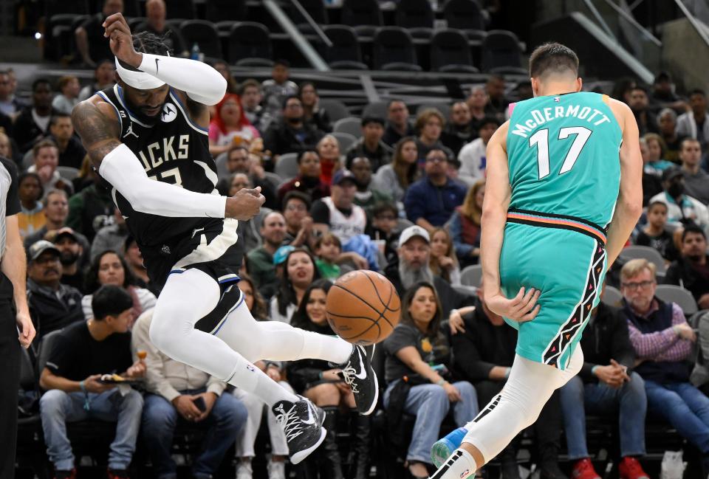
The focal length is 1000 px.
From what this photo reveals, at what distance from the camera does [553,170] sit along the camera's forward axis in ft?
15.4

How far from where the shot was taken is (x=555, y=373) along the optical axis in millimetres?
4777

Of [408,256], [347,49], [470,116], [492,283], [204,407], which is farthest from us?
[347,49]

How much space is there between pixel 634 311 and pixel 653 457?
1230mm

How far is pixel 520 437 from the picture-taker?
7566mm

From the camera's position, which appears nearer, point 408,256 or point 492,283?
point 492,283

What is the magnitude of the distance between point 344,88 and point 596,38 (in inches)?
176

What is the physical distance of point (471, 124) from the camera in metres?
13.4

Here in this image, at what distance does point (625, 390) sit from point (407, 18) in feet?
37.8

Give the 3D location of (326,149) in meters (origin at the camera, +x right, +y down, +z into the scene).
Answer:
(-0.31, -1.00, 11.04)

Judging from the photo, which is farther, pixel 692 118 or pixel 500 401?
pixel 692 118

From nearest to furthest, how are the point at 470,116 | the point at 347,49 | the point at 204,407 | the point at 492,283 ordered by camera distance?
the point at 492,283
the point at 204,407
the point at 470,116
the point at 347,49

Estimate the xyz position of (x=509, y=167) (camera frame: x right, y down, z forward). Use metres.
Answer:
(0.75, -0.35, 4.84)

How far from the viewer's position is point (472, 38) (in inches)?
695

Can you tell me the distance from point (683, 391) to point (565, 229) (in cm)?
403

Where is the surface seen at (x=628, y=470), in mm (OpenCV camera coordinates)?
(2080, 1757, 7594)

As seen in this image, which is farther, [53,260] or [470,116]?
[470,116]

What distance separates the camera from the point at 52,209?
9.28 metres

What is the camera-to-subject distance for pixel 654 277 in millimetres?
8289

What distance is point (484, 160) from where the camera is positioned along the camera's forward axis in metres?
12.1

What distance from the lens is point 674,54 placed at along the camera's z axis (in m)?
16.0

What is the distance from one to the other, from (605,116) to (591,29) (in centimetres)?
1273

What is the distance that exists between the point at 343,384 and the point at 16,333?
10.4ft
